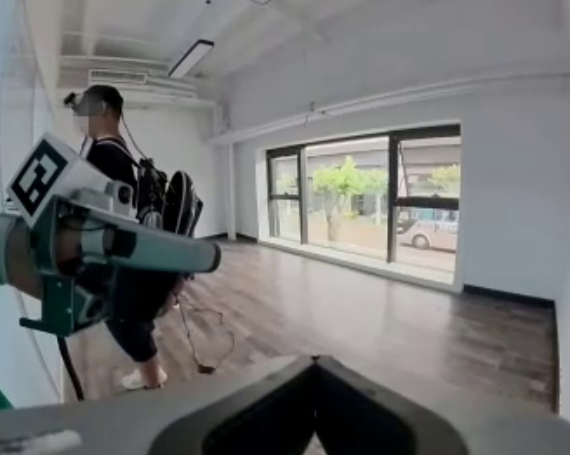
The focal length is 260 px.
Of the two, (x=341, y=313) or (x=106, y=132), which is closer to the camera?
(x=106, y=132)

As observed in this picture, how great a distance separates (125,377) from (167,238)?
182.3 cm

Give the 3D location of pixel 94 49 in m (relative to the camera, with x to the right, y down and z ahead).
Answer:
(-3.271, -2.901, 3.447)

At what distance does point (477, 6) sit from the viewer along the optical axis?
68.59 inches

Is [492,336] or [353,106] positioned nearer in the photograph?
[492,336]

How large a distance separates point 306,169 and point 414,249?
2.12 m

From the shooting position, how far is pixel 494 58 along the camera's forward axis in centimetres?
177.4

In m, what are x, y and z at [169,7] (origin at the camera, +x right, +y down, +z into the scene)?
(-1.658, -2.942, 2.839)

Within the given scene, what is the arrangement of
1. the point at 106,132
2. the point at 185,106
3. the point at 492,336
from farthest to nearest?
the point at 185,106 > the point at 492,336 > the point at 106,132

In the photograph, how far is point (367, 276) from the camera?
3096mm

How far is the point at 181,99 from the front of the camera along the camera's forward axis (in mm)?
4471

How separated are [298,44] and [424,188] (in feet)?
9.48

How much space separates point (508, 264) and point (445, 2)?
9.412ft

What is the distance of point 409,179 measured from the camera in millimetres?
3021

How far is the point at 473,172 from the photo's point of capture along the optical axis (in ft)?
7.25

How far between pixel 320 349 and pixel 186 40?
4.68 meters

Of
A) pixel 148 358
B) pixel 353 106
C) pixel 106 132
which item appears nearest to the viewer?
pixel 106 132

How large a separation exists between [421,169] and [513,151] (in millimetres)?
1116

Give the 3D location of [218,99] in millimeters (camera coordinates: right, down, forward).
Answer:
(-1393, -2558, 4984)

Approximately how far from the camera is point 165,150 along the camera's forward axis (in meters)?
4.61

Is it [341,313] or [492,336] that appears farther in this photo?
[341,313]

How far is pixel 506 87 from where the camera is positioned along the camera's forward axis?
179.2cm

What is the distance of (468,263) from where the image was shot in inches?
92.67
